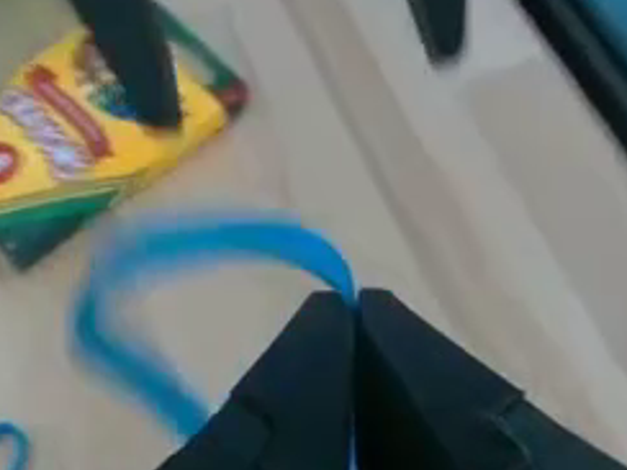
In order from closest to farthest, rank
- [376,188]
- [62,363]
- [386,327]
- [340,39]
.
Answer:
1. [386,327]
2. [62,363]
3. [376,188]
4. [340,39]

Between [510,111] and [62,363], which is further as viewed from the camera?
[510,111]

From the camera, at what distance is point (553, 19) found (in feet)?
1.147

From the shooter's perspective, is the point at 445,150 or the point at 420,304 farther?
the point at 445,150

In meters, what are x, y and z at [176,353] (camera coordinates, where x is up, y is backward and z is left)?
(-0.039, -0.279, 0.046)

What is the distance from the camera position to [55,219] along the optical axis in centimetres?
29.0

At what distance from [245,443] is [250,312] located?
22.2cm

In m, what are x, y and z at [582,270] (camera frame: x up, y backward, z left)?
(-0.012, -0.300, -0.094)

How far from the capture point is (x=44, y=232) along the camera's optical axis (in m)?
0.288

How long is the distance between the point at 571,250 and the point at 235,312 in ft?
0.400

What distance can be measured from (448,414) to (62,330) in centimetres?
23.1

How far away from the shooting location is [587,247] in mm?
304

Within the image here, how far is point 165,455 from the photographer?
264 millimetres

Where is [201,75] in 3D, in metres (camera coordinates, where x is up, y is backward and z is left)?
(0.063, -0.326, 0.045)

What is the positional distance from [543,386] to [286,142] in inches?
5.01

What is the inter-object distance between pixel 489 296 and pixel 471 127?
0.235ft

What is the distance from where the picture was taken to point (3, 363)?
0.905 ft

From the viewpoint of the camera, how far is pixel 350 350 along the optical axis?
87 millimetres

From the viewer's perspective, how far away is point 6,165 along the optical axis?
297 millimetres

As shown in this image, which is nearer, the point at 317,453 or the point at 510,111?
the point at 317,453

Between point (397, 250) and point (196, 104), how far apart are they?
94mm

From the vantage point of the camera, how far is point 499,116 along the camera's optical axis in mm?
329

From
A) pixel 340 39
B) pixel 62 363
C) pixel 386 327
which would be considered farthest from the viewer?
pixel 340 39
